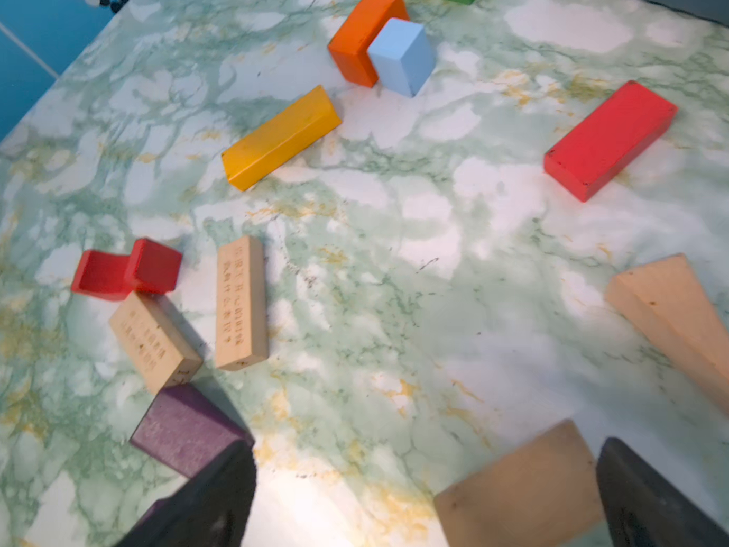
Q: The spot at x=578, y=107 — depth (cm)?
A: 19.0
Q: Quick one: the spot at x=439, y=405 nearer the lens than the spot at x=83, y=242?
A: Yes.
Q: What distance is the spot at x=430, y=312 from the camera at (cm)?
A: 18.7
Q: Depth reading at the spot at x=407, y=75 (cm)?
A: 22.9
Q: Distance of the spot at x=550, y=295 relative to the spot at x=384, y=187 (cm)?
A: 11.8
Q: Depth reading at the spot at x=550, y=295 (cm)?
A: 16.4
